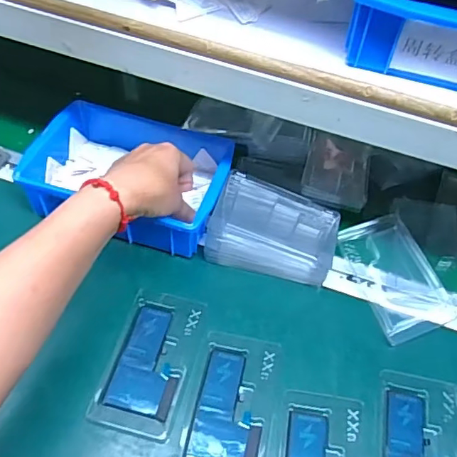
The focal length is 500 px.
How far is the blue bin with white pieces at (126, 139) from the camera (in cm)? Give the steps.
Endpoints: (29, 146), (217, 202)
Actual size ≈ 21.6 cm
Size in pixels = √((217 - 29)² + (202 - 146)²) = 196 px
Depth = focal length × actual size / size in pixels = 500 × 21.6 / 196 = 55.1 cm
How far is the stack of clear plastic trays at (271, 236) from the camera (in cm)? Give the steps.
Endpoints: (212, 214), (336, 245)
Actual size ≈ 13.7 cm
Size in pixels = √((336 - 212)² + (245 - 214)²) = 128 px
Depth = focal length × actual size / size in pixels = 500 × 13.7 / 128 = 53.5 cm
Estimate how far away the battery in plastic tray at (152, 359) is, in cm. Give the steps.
Endpoints: (168, 295), (125, 432)
Actual size ≈ 13.3 cm
Size in pixels = √((168 - 125)² + (432 - 295)²) = 144 px
Depth = focal length × actual size / size in pixels = 500 × 13.3 / 144 = 46.2 cm
